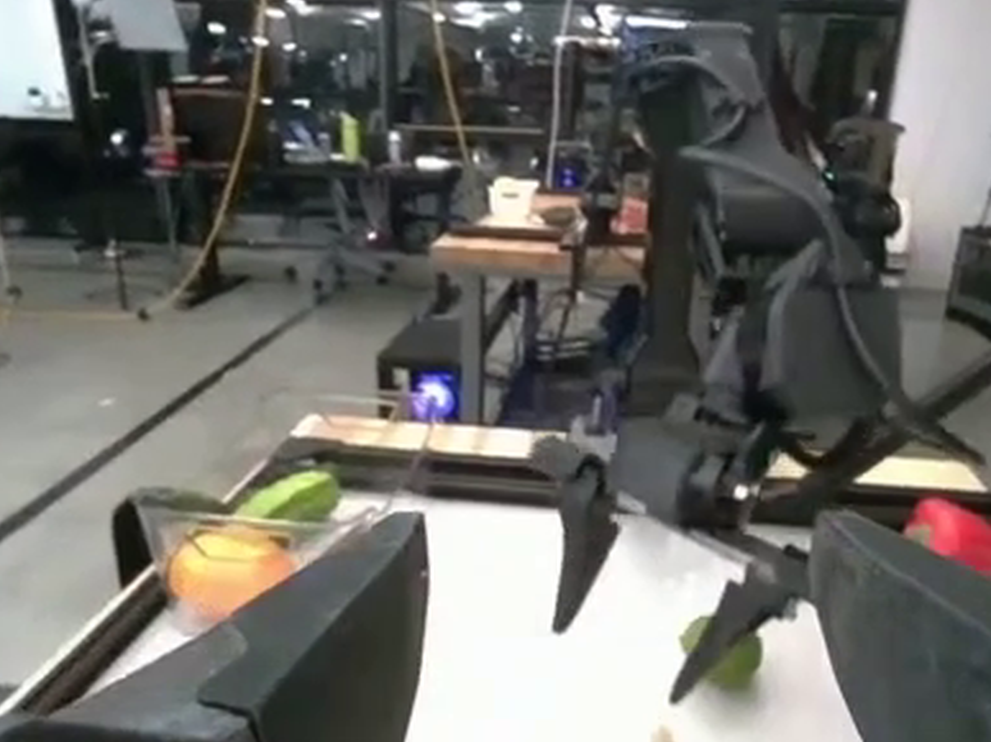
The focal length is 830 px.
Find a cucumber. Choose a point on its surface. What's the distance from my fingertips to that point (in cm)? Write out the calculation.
Where the fingertips would meet: at (620, 554), depth ≈ 11.0 cm
Cucumber: at (298, 500), depth ≈ 71.8 cm
Ahead = object depth − fingertip depth = 71.8 − 11.0 = 60.8 cm
Right of the fingertips ≈ -22.3 cm
Down from the fingertips ≈ 6.0 cm
Total distance = √(ahead² + right² + down²) = √(60.8² + (-22.3)² + 6.0²) = 65.0 cm
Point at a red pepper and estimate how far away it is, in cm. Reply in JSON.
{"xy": [948, 528], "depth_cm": 67.4}
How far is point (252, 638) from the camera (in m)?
0.07
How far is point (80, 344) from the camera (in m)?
3.80
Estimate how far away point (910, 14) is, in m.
4.66
